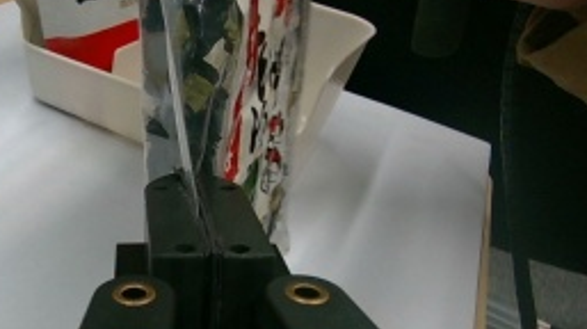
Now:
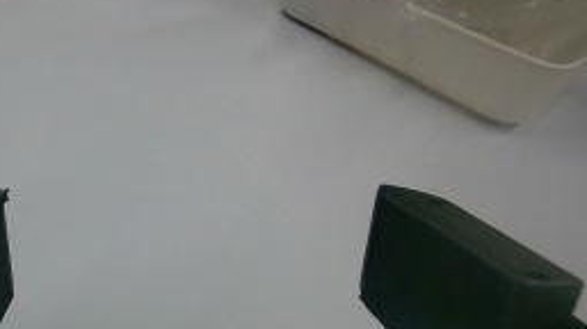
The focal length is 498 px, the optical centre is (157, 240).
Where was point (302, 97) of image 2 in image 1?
[49, 196]
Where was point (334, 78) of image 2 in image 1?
[88, 167]
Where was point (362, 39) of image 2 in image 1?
[112, 121]
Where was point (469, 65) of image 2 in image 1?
hidden
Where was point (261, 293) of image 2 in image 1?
out of view
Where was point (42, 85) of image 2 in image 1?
out of view
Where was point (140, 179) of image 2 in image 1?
out of view
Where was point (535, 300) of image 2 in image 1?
on the gripper
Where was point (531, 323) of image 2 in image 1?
on the gripper
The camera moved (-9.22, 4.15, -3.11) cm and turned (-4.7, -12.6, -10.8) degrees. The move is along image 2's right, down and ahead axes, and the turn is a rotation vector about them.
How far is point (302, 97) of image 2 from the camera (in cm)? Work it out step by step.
Match in image 1: (49, 196)
Lens distortion: small
With the camera's turn undone = (49, 196) rotated by (4.7, 12.6, 10.8) degrees = (173, 147)
Shift in x = 173 − 302 = -129 px
Pixels from centre = 173 − 157 = 16 px
Depth = (focal length × move right − pixels from centre × move ahead) ÷ shift = (498 × (-9.22) − 16 × (-3.11)) ÷ (-129) = (-4591.56 − (-49.76)) ÷ (-129) = -4541.8 ÷ (-129) = 35.2 cm
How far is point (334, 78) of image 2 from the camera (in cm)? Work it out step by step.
Match in image 1: (88, 167)
Lens distortion: small
With the camera's turn undone = (88, 167) rotated by (4.7, 12.6, 10.8) degrees = (216, 124)
Shift in x = 216 − 334 = -118 px
Pixels from centre = 216 − 157 = 59 px
Depth = (focal length × move right − pixels from centre × move ahead) ÷ shift = (498 × (-9.22) − 59 × (-3.11)) ÷ (-118) = (-4591.56 − (-183.49)) ÷ (-118) = -4408.07 ÷ (-118) = 37.4 cm
